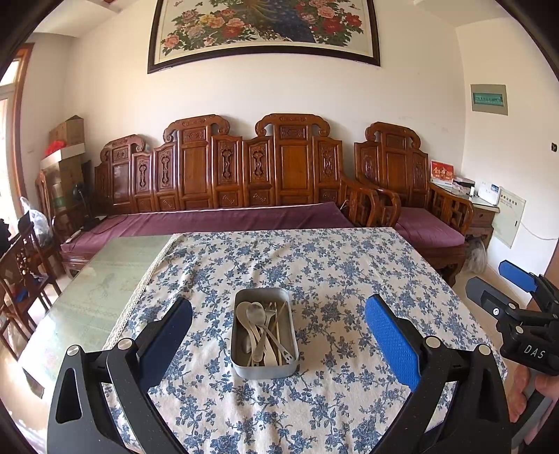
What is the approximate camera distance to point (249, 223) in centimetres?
121.8

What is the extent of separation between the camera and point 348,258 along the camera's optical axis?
69.6 centimetres

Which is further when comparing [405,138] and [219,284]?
[405,138]

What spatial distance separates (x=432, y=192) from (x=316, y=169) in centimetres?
99.5

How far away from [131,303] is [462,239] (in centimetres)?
166.9

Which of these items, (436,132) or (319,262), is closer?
(319,262)

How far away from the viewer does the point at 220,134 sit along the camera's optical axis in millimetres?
1352

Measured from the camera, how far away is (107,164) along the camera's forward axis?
133.6 centimetres

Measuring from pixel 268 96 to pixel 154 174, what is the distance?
3.359ft

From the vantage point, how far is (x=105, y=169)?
1.347 metres

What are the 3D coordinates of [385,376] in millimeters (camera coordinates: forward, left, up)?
(321, -210, -275)

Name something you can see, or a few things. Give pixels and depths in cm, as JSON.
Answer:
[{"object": "table", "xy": [105, 279], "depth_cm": 56.7}, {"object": "metal tin", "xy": [265, 370], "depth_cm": 32.1}]

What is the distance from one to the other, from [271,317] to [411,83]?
1.963 m

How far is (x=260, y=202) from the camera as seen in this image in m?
1.483

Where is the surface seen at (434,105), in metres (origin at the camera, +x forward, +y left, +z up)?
(1.231, -1.356, 1.152)

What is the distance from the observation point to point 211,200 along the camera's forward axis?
4.813ft

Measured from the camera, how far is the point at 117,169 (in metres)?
1.362

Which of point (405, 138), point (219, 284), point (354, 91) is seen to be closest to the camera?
point (219, 284)
